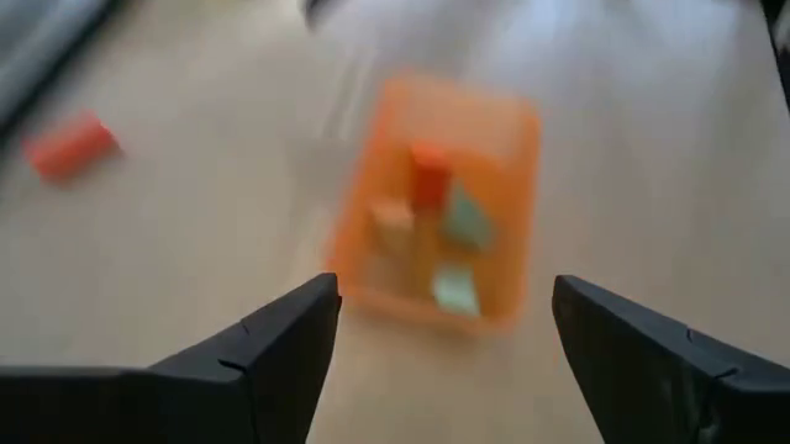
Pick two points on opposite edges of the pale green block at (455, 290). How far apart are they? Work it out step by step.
Real size ≈ 3.1 cm
Opposite edges: (433, 290), (474, 290)
Size in pixels = 474 - 433 = 41 px
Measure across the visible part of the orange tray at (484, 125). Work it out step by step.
Real size ≈ 19.0 cm
Opposite edges: (415, 320), (473, 91)
Size in pixels = √((473 - 415)² + (320 - 91)²) = 236 px
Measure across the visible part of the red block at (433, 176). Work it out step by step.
Real size ≈ 3.1 cm
Opposite edges: (412, 176), (449, 176)
Size in pixels = 449 - 412 = 37 px
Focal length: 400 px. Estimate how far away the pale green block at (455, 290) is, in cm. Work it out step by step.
Distance from the camera = focal length × real size / size in pixels = 400 × 3.1 / 41 = 30.2 cm
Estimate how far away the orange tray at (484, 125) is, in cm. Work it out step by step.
Distance from the camera = focal length × real size / size in pixels = 400 × 19.0 / 236 = 32.2 cm
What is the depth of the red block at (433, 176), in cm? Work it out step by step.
Distance from the camera = focal length × real size / size in pixels = 400 × 3.1 / 37 = 33.5 cm
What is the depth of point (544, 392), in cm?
29.0
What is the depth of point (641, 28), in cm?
47.3
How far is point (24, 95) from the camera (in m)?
0.349
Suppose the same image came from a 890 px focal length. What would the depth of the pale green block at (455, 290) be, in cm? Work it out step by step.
Distance from the camera = focal length × real size / size in pixels = 890 × 3.1 / 41 = 67.3 cm
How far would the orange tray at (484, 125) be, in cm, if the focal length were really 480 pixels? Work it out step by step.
Distance from the camera = focal length × real size / size in pixels = 480 × 19.0 / 236 = 38.6 cm
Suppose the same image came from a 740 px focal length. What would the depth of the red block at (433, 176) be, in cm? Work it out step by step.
Distance from the camera = focal length × real size / size in pixels = 740 × 3.1 / 37 = 62.0 cm
